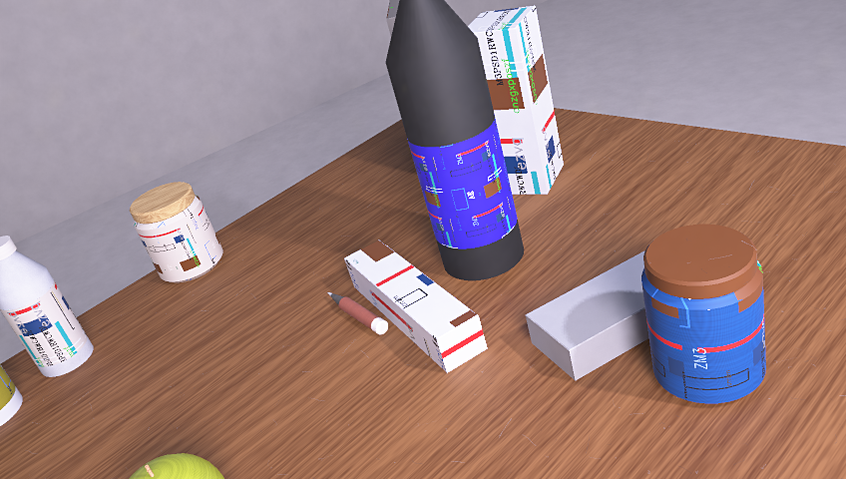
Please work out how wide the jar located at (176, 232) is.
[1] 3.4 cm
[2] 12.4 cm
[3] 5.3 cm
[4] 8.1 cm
4
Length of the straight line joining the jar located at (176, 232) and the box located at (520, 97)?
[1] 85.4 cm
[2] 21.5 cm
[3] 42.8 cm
3
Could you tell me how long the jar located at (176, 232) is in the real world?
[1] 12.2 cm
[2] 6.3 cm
1
